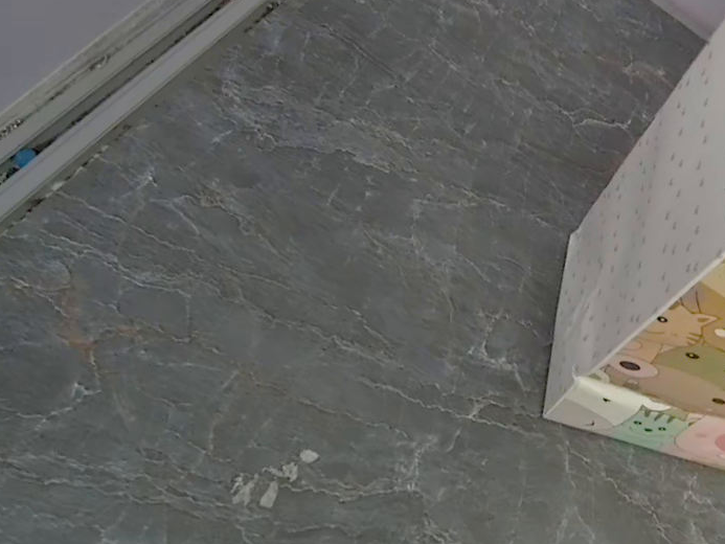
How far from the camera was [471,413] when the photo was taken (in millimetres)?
360

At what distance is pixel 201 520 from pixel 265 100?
208mm

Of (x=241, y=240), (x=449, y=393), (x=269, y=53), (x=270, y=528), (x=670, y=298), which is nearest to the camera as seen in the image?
(x=670, y=298)

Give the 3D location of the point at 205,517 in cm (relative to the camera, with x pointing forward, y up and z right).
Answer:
(33.2, -9.6, -6.0)

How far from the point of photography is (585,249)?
0.37 metres

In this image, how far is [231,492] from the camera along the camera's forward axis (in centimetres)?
33.7

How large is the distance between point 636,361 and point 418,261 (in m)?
0.15

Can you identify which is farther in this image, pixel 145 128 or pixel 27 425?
pixel 145 128

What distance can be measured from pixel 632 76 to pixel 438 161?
0.17 m

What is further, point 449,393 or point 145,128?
point 145,128

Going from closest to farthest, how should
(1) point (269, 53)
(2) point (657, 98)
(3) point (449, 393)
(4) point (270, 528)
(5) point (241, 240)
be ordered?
1. (4) point (270, 528)
2. (3) point (449, 393)
3. (5) point (241, 240)
4. (1) point (269, 53)
5. (2) point (657, 98)

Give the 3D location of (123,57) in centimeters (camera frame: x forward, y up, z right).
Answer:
(47.3, 11.8, -12.8)

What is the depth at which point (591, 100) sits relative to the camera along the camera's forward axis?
18.06 inches

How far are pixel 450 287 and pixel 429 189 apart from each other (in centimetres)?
5.8

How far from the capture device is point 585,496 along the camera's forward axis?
0.35 metres

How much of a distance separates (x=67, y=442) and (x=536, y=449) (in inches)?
7.98

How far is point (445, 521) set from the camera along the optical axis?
337 millimetres

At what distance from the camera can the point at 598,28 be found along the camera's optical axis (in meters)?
0.49

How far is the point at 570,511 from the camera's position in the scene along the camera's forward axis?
34.2 centimetres

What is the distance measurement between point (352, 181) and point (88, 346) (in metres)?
0.14

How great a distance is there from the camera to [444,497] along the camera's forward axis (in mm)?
341

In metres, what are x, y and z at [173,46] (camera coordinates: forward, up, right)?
(0.459, 0.122, -0.100)
